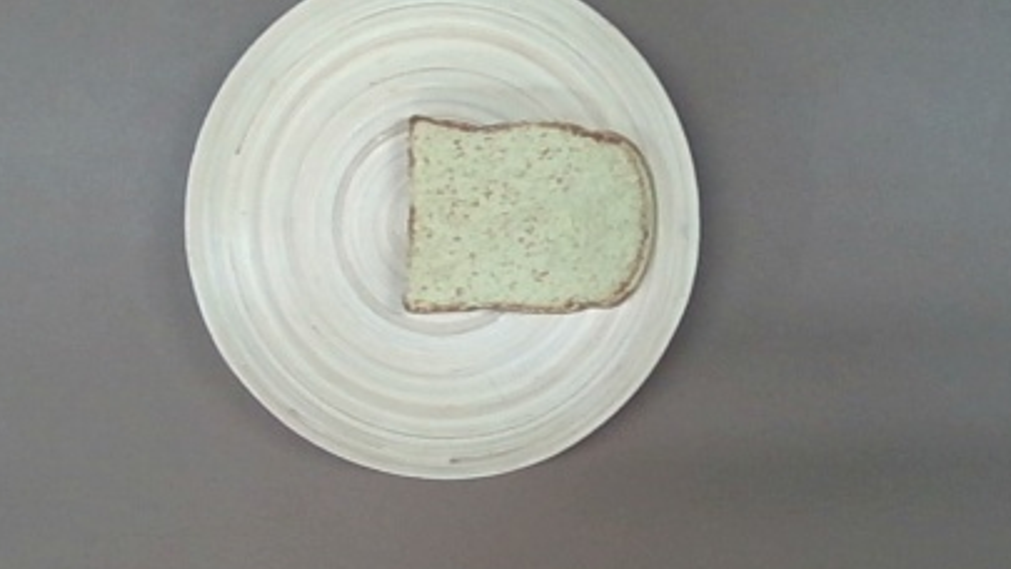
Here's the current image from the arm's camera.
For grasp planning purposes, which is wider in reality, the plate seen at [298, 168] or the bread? plate
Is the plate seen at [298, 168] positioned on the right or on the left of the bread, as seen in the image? left
